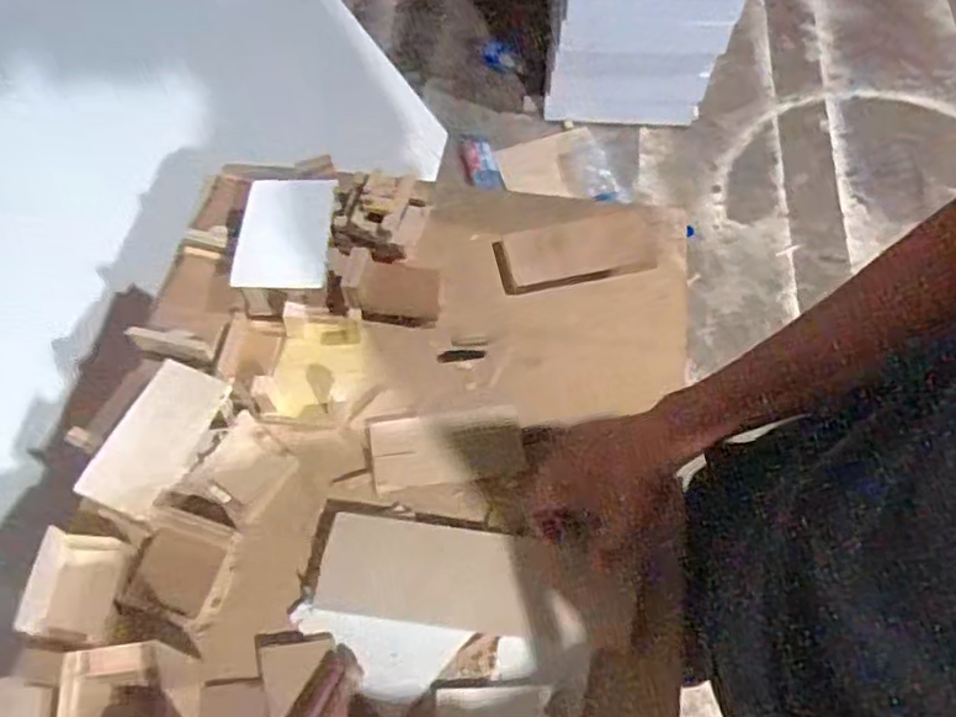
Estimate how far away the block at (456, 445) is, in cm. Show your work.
Opposite edges: (369, 458), (522, 439)
Real size ~ 13.9 cm
Size in pixels = sqrt((522 - 369)**2 + (458 - 439)**2) = 154 px
Focal length ~ 770 px
Distance = focal length * real size / size in pixels = 770 * 13.9 / 154 = 69.5 cm
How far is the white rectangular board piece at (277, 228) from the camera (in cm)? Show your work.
Opposite edges: (284, 179), (284, 289)
Real size ~ 11.4 cm
Size in pixels = 289 - 179 = 110 px
Distance = focal length * real size / size in pixels = 770 * 11.4 / 110 = 79.8 cm
